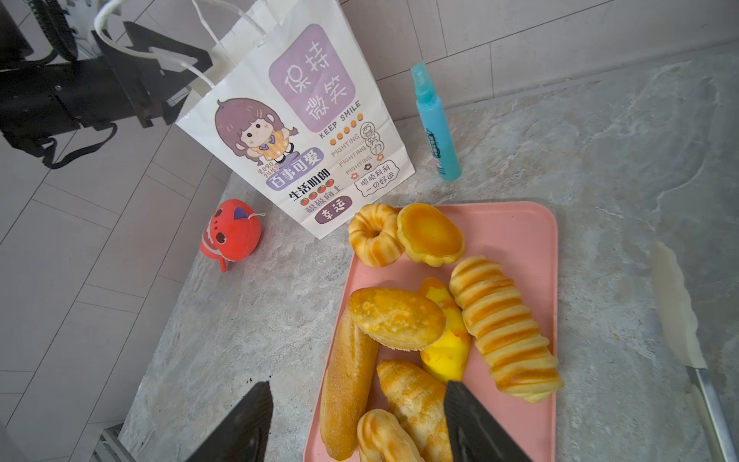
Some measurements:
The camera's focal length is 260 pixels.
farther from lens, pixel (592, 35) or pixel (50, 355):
Pixel (50, 355)
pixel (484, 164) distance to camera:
15 inches
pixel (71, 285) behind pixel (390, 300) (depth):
11 inches
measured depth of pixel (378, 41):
16 inches
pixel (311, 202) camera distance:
17 inches
